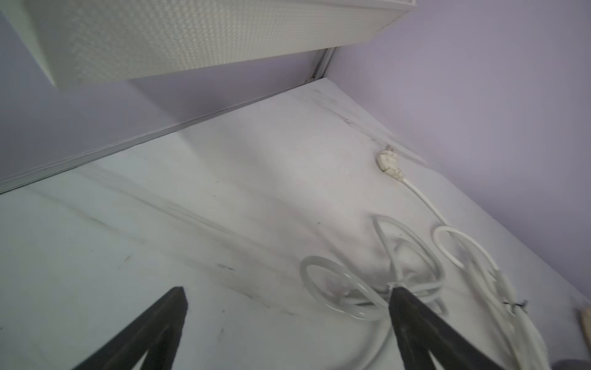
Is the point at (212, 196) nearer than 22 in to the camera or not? yes
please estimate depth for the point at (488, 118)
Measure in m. approx. 0.370 m
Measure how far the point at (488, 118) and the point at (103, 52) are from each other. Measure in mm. approx. 519 mm
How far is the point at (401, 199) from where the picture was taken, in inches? approx. 13.4 in
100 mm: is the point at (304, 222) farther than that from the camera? yes
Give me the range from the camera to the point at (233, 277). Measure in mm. approx. 195 mm
